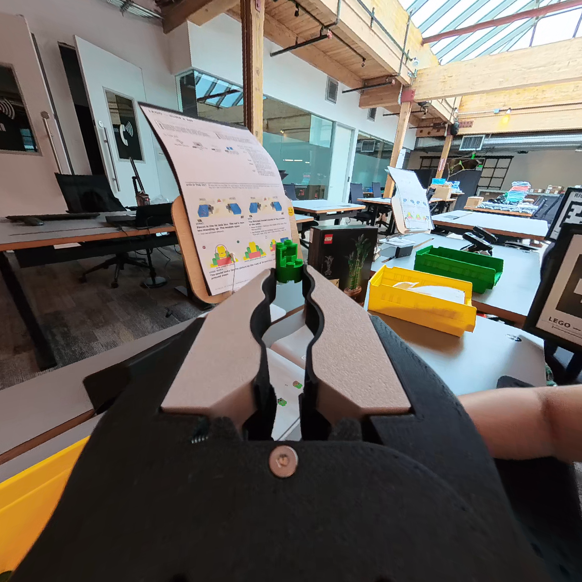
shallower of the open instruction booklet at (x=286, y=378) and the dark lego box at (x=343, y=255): the open instruction booklet
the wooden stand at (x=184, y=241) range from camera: 490 mm
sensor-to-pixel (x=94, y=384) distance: 468 mm
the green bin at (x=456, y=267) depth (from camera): 958 mm
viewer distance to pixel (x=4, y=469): 330 mm
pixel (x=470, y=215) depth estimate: 2358 mm
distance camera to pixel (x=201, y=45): 3423 mm
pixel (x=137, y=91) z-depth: 3513 mm
